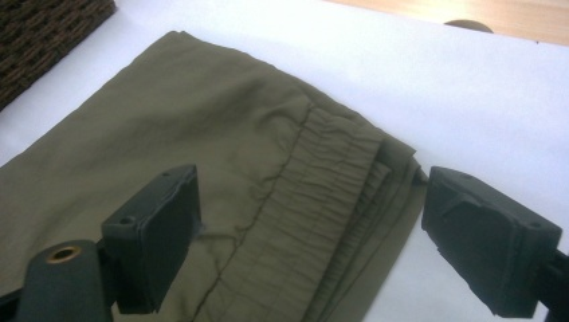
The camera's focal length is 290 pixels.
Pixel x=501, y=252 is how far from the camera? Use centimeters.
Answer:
Depth: 6.7 cm.
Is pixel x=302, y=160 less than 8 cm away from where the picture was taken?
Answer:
No.
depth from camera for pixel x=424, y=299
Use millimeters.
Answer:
The depth is 152 mm.
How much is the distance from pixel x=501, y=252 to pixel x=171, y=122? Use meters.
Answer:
Best guess: 0.205 m.
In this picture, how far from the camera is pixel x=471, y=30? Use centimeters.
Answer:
Depth: 26.1 cm.
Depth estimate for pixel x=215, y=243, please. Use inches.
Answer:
Roughly 6.4 in.
